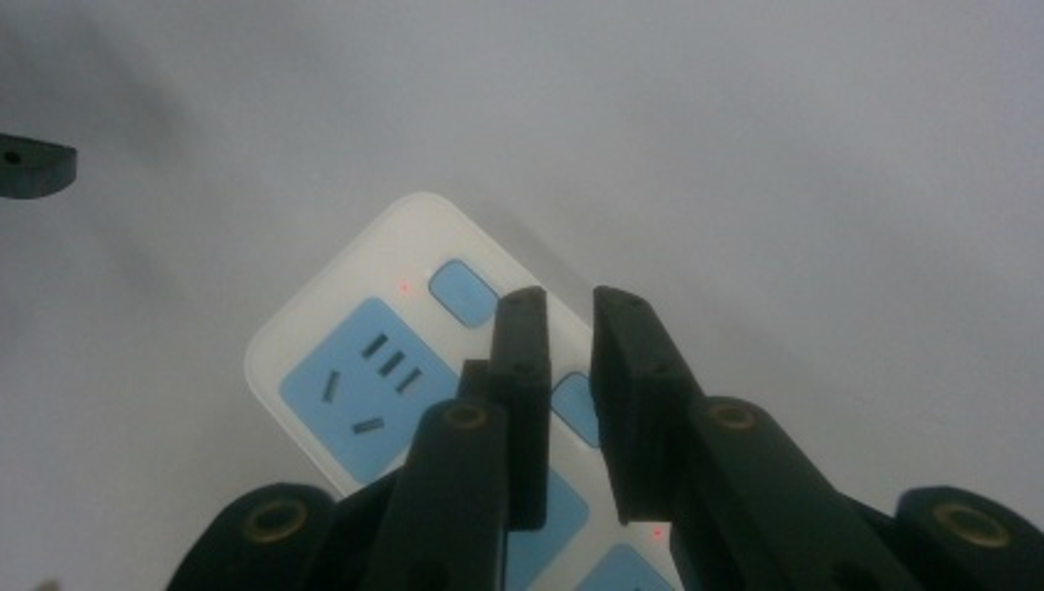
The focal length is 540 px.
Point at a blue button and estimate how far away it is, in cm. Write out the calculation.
Pixel: (461, 291)
Edge pixels: (448, 310), (479, 278)
Size in the image = sqrt((479 - 448)^2 + (310 - 278)^2) = 45 px
Real size ≈ 1.1 cm
Depth = focal length * real size / size in the image = 540 * 1.1 / 45 = 13.2 cm
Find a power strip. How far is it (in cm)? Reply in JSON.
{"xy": [358, 355], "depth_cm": 13.4}
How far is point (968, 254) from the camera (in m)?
0.163
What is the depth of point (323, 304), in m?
0.138
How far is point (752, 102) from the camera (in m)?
0.178
